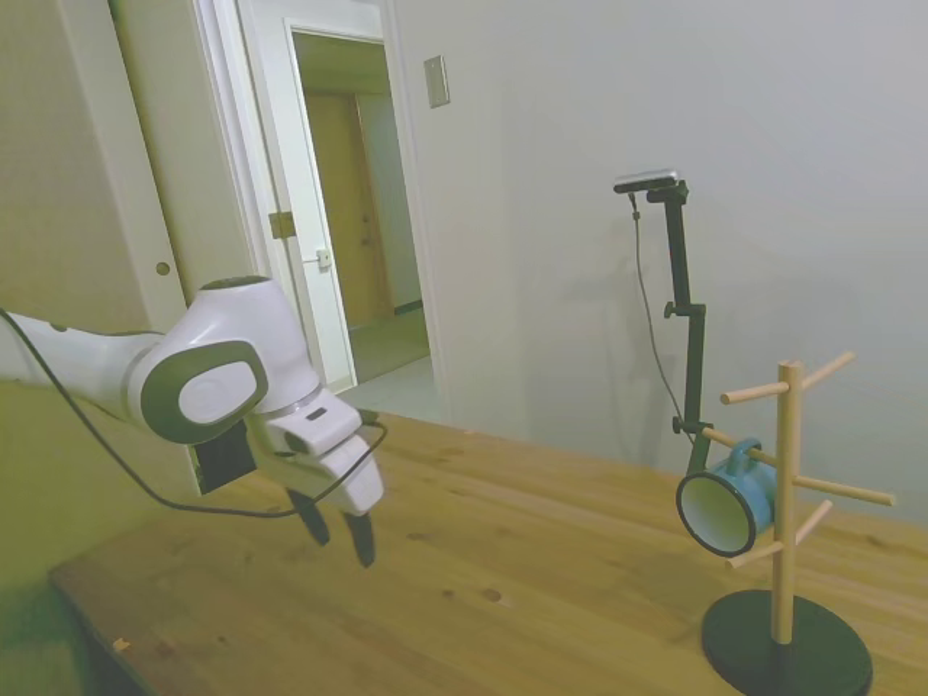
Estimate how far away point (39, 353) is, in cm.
50.5
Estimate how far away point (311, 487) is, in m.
0.630
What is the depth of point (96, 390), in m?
0.546
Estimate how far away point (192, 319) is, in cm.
52.4
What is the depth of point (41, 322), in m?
0.511
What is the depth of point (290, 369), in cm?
57.3
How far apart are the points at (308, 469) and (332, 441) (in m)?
0.077
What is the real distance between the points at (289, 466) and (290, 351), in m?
0.151
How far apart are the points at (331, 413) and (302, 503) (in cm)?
17.1
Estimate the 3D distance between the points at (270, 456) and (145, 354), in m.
0.204
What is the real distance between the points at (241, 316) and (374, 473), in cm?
20.4
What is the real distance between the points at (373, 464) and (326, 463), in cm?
4.9
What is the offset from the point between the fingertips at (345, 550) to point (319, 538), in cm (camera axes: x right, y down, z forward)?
-3.6, -0.8, 1.9
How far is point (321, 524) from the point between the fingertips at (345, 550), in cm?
4.7
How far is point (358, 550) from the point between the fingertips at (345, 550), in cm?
6.1
